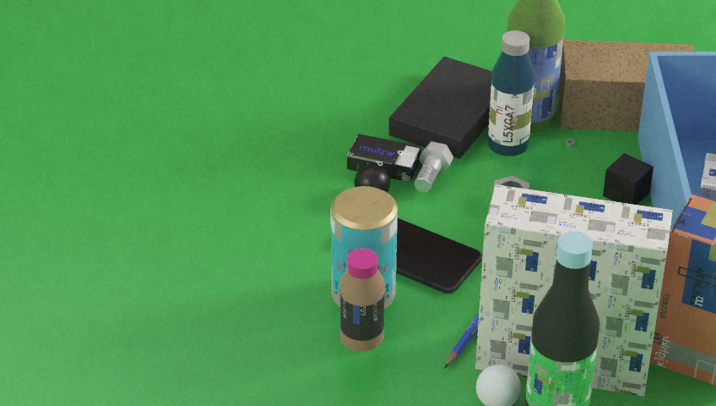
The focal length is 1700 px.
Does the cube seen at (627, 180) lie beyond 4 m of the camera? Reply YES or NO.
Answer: NO
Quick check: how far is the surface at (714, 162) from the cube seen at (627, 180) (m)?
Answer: 0.09 m
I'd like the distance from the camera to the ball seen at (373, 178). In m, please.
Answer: 1.85 m
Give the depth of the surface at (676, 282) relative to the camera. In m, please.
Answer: 1.61 m
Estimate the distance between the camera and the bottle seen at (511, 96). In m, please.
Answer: 1.88 m
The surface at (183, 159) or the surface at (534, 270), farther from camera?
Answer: the surface at (183, 159)
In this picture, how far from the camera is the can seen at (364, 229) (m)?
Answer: 1.66 m
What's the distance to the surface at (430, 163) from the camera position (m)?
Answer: 1.89 m
